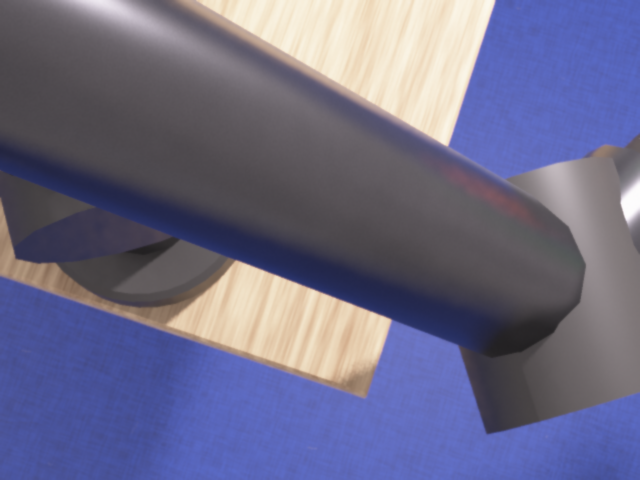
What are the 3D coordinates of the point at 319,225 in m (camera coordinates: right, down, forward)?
(0.000, -0.005, 0.370)

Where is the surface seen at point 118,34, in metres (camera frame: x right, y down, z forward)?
(-0.056, -0.057, 0.305)

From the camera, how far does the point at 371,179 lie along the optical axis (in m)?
0.378

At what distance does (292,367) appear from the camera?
0.645m

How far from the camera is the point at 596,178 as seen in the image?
48.8cm

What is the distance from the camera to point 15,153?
308 millimetres

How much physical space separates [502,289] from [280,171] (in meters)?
0.128

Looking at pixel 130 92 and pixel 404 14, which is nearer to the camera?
pixel 130 92

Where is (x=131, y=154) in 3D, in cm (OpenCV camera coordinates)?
(-5.4, -2.5, 31.9)

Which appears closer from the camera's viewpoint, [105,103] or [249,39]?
[105,103]

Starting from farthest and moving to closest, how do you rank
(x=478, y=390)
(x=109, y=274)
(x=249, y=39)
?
1. (x=109, y=274)
2. (x=478, y=390)
3. (x=249, y=39)

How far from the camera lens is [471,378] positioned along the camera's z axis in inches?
19.98

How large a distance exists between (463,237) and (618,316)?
0.099 meters

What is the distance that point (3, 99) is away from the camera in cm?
29.1

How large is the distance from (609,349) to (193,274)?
24.8 cm

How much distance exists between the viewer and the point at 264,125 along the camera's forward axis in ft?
1.126

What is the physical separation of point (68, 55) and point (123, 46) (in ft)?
0.059

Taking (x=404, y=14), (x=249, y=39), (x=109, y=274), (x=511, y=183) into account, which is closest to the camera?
(x=249, y=39)

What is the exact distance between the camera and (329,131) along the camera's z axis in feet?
1.191

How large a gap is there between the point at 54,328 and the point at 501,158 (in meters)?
0.647

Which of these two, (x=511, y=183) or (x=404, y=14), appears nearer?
(x=511, y=183)

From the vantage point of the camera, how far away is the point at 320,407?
1455mm

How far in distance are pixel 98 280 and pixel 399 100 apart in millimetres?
212
